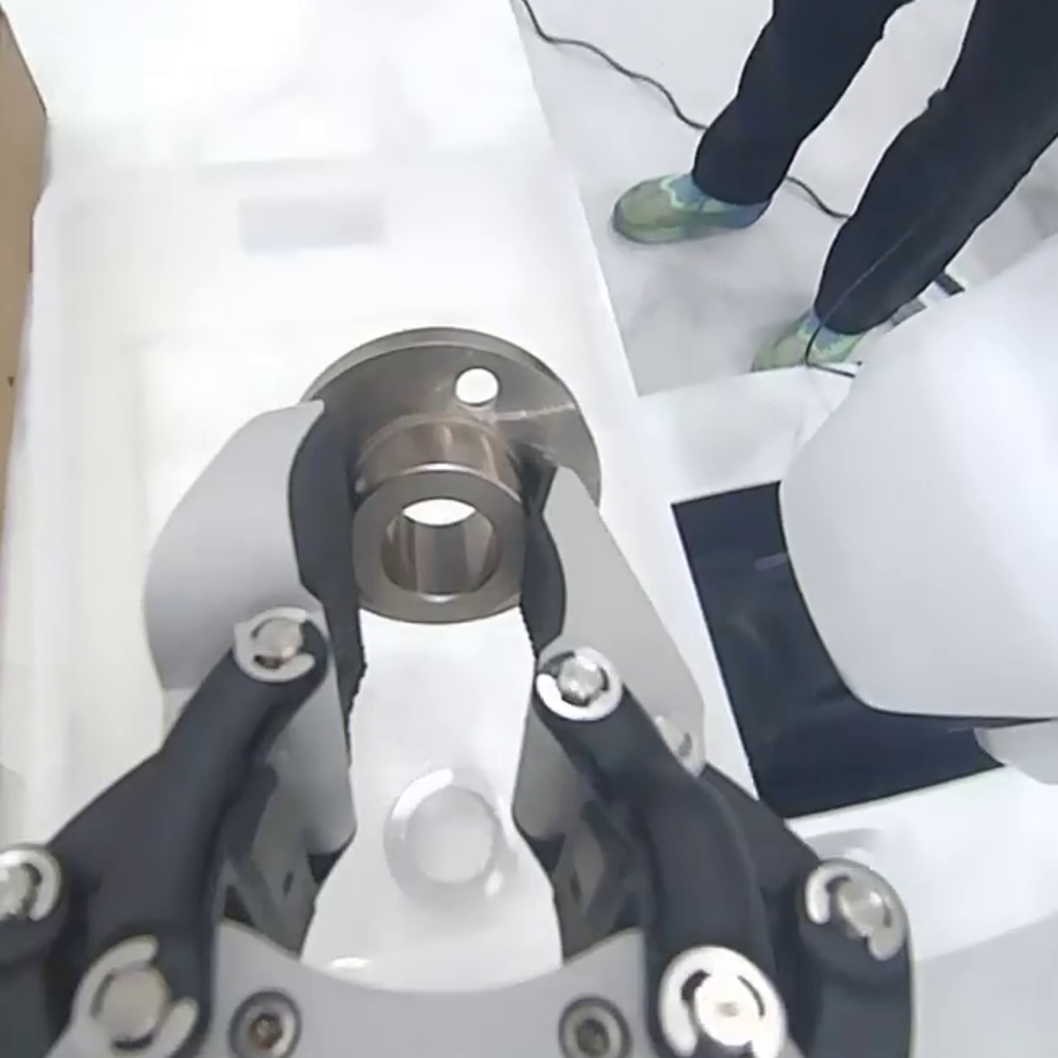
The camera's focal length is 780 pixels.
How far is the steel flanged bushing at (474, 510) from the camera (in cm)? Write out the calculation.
Physical size ≈ 5.0 cm
Edge pixels: (426, 329), (501, 611)
Size in pixels = √((501 - 426)² + (611 - 329)²) = 292 px
Distance = focal length · physical size / size in pixels = 780 · 5.0 / 292 = 13.4 cm
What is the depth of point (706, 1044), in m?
0.056
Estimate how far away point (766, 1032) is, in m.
0.057
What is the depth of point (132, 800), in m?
0.079
